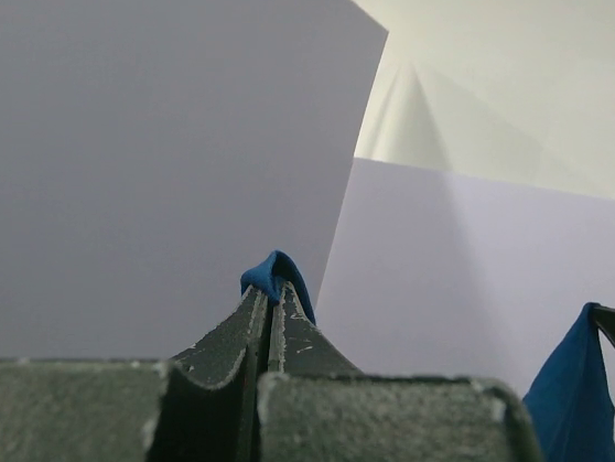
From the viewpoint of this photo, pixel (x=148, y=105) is 62cm away.
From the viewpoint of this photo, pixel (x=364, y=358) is 105cm away.
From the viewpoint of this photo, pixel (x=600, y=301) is 77cm away.
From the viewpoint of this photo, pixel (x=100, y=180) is 61cm away.
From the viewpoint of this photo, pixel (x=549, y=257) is 83cm away.
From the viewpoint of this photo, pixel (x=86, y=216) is 61cm away.
